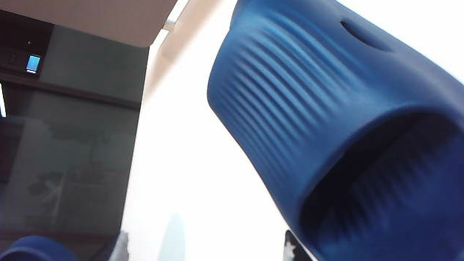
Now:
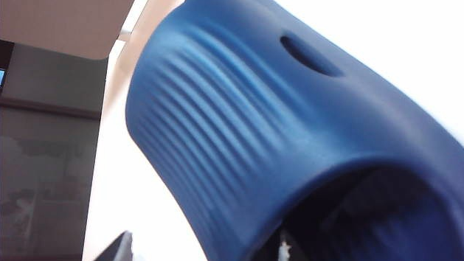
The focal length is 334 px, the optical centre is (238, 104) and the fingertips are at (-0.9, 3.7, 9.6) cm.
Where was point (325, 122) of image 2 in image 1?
[381, 81]
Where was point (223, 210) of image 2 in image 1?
[295, 150]
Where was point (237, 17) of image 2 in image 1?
[305, 5]
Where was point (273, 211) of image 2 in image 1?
[337, 146]
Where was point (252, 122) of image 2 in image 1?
[323, 82]
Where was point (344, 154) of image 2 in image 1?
[396, 102]
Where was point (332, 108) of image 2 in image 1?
[384, 74]
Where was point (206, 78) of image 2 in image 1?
[285, 51]
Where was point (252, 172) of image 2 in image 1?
[322, 119]
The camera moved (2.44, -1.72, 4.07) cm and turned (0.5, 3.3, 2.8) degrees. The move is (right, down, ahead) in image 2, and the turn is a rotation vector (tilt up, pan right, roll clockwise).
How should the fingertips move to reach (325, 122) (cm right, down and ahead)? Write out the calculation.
In image 1: (381, 81)
Lens distortion: small
With the camera's turn undone = (381, 81) rotated by (-0.5, -3.3, -2.8) degrees = (358, 78)
Parallax in y = 78 - 122 = -44 px
Pixels from centre = 78 - 104 = -26 px
Depth = (focal length · move down - pixels from centre · move ahead) / parallax = (334 · (-1.72) - (-26) · 4.07) / (-44) = (-574.48 - (-105.82)) / (-44) = -468.66 / (-44) = 10.7 cm
Right of the camera = (x - centre x) · depth / focal length = (325 - 238) · 10.7 / 334 = 2.8 cm
Down from the camera = (y - centre y) · depth / focal length = (122 - 104) · 10.7 / 334 = 0.6 cm
From the fingertips = (right, down, depth) - fingertips = (2.8, 0.6, 10.7) - (-0.9, 3.7, 9.6) = (3.7, -3.1, 1.1) cm
Would the fingertips close on that exact spot? no
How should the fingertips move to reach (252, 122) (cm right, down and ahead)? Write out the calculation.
In image 1: (323, 82)
Lens distortion: small
With the camera's turn undone = (323, 82) rotated by (-0.5, -3.3, -2.8) degrees = (302, 82)
Parallax in x = 302 - 252 = 50 px
Pixels from centre = 302 - 238 = 64 px
Depth = (focal length · move right - pixels from centre · move ahead) / parallax = (334 · 2.44 - 64 · 4.07) / 50 = (814.96 - 260.48) / 50 = 554.48 / 50 = 11.1 cm
Right of the camera = (x - centre x) · depth / focal length = (252 - 238) · 11.1 / 334 = 0.5 cm
Down from the camera = (y - centre y) · depth / focal length = (122 - 104) · 11.1 / 334 = 0.6 cm
From the fingertips = (right, down, depth) - fingertips = (0.5, 0.6, 11.1) - (-0.9, 3.7, 9.6) = (1.4, -3.1, 1.5) cm
Would the fingertips close on that exact spot? no
